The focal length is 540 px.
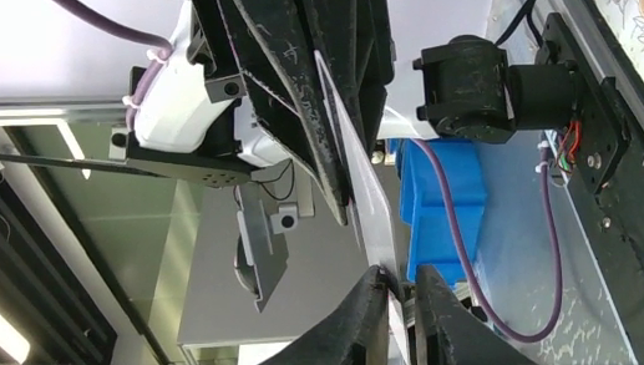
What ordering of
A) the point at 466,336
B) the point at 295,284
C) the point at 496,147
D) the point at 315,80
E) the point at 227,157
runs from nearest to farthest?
the point at 466,336, the point at 315,80, the point at 227,157, the point at 496,147, the point at 295,284

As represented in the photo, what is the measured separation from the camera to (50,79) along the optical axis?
0.874 metres

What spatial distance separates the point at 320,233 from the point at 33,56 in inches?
73.04

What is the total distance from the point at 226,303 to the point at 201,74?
2181 millimetres

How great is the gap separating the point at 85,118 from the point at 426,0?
558 mm

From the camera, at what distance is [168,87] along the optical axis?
43.0cm

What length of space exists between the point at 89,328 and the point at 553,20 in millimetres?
4461

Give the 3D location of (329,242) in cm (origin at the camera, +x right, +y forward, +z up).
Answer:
(4.3, 256.9, -28.4)

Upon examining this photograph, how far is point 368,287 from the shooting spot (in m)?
0.117

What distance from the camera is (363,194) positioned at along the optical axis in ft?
0.495

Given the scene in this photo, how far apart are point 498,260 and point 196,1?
0.661 metres

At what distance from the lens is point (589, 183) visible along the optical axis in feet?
1.503

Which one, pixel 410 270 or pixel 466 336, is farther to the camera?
pixel 410 270

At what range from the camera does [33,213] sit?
3.648 meters

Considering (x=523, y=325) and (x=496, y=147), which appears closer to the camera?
(x=523, y=325)

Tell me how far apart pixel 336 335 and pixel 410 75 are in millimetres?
440

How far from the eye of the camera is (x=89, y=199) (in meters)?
3.719

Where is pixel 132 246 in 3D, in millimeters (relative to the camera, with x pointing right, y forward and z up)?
(-1326, 4066, -459)

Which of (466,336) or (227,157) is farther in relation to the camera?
(227,157)

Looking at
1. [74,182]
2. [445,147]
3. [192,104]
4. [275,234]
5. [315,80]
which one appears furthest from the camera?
[74,182]

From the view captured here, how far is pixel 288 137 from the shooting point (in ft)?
0.693

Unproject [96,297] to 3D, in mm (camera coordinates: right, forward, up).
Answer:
(-1667, 4303, -867)

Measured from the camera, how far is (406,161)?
92.0 cm
